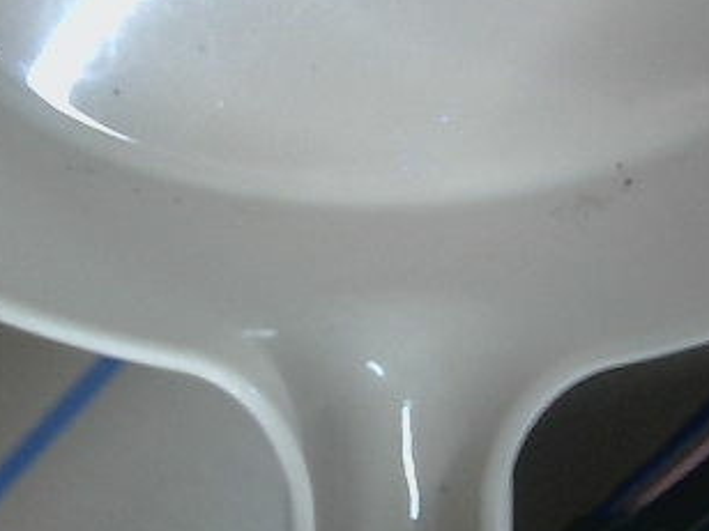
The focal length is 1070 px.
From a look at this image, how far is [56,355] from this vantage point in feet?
1.346

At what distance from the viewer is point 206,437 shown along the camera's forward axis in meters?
0.442

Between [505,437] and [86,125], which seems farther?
[86,125]

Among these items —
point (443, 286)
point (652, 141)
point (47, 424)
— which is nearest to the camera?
point (443, 286)

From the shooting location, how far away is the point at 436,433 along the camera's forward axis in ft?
0.476

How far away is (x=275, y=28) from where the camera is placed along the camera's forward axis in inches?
7.51

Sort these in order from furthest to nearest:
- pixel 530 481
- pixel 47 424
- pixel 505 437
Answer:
pixel 530 481, pixel 47 424, pixel 505 437

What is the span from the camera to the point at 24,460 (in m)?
0.425

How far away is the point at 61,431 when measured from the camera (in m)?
0.424

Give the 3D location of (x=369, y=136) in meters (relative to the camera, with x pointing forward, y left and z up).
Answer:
(0.193, -0.003, 0.023)

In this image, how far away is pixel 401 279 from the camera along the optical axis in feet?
0.547

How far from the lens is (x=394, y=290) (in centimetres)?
16.4

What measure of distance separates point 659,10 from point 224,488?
321mm

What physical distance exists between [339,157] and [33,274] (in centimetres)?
6.4

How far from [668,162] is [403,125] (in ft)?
0.150

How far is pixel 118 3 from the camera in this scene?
18.8 cm

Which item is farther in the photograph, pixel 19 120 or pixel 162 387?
pixel 162 387

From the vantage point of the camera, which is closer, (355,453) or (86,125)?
(355,453)

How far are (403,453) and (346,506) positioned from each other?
1.1 centimetres

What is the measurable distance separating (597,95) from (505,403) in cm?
7.0

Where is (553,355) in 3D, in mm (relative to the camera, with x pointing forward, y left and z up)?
(147, -27, -12)

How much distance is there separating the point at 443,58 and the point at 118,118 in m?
0.058

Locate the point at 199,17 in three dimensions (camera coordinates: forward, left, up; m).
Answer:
(0.190, 0.027, 0.043)
